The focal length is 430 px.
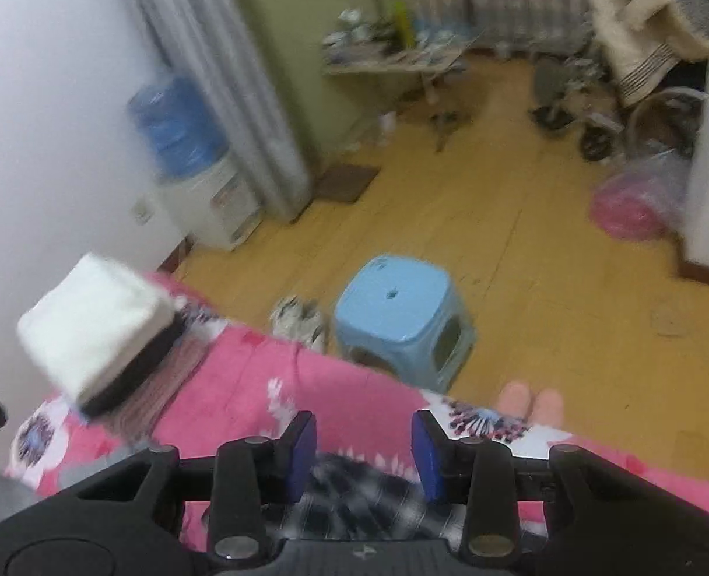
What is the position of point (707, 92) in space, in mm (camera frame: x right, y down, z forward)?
(985, -583, 821)

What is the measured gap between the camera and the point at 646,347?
39.19 inches

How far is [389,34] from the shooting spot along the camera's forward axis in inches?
59.82

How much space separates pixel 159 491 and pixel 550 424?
3.512ft

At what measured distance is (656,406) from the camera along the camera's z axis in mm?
886

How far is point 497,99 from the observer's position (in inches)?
80.20

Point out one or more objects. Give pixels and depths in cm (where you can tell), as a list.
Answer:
- checked garment [362,495]: 48.7 cm
- stool [396,308]: 98.4 cm
- curtain [218,52]: 124.2 cm
- water dispenser [193,168]
- bed [346,383]: 62.3 cm

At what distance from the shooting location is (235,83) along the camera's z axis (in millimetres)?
1327

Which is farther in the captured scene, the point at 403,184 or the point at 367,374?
the point at 403,184

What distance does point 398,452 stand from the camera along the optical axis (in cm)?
53.1

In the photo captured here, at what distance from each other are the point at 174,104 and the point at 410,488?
55.44 inches

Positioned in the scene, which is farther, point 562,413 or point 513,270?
point 513,270

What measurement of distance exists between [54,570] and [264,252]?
1663 millimetres

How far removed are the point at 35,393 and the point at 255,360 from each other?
121.6cm

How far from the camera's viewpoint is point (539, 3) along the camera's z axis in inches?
78.89

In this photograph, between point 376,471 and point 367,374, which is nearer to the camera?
point 376,471

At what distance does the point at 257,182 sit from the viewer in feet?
5.322

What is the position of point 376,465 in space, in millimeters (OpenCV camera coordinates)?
(27, 221, 509)
